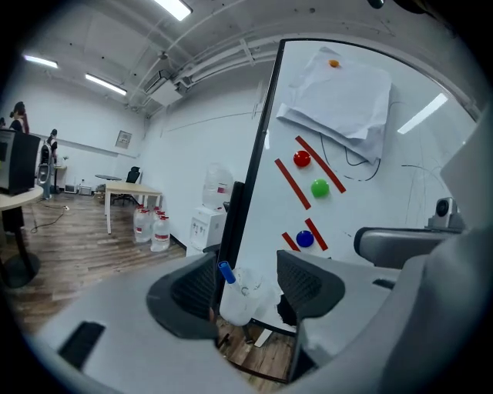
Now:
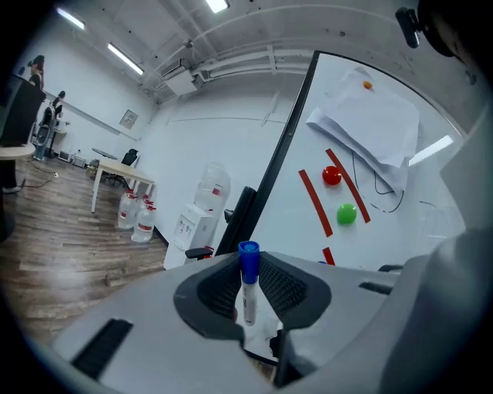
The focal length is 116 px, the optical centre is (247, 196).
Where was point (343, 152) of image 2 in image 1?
[311, 136]
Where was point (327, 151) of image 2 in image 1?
[297, 138]
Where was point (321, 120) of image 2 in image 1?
[287, 112]
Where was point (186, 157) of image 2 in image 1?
[186, 163]
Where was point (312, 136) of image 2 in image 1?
[282, 128]
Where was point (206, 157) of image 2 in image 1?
[206, 159]
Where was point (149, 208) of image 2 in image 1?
[162, 218]
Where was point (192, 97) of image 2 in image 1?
[180, 104]
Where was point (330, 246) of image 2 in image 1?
[310, 217]
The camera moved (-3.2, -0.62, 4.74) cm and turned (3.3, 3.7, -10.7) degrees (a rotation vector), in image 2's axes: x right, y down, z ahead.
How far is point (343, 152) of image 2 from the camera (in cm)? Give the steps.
Match in image 1: (311, 136)
Lens distortion: too large to triangulate
Depth by eye ≈ 15.2 cm
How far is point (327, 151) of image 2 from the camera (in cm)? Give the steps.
Match in image 1: (297, 138)
Lens distortion: too large to triangulate
Depth by eye ≈ 16.1 cm
